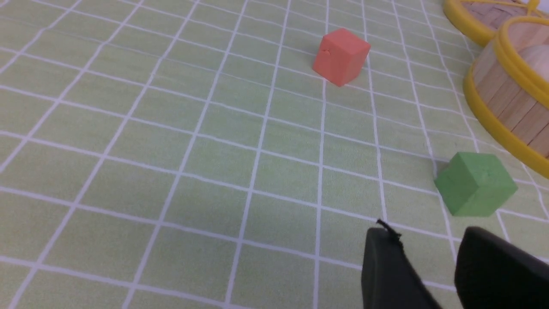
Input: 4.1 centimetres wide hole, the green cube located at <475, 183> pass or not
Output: no
